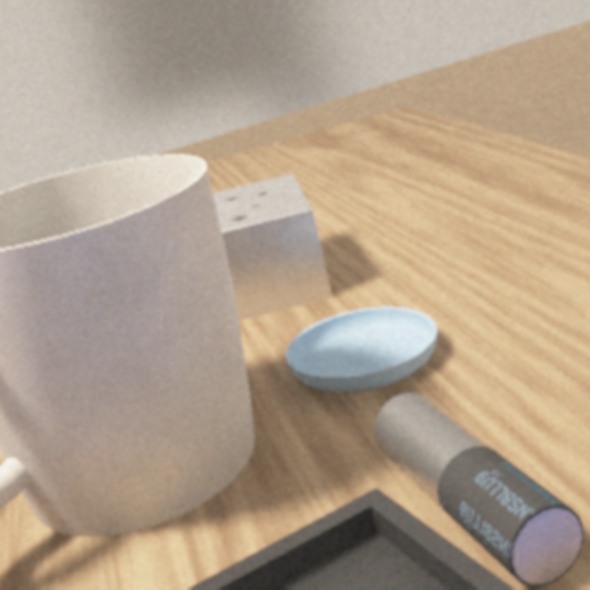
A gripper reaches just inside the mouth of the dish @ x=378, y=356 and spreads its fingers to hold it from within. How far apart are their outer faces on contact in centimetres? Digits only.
5.4
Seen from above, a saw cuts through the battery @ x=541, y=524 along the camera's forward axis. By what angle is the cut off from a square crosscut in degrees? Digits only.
68
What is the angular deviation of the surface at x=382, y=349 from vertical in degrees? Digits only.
90
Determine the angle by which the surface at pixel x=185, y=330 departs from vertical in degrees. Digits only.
3
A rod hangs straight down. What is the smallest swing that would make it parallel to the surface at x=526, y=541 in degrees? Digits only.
1
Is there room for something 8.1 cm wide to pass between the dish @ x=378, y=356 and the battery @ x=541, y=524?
no
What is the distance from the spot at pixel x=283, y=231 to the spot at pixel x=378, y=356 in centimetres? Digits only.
8.5
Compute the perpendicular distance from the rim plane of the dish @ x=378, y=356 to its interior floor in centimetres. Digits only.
0.7
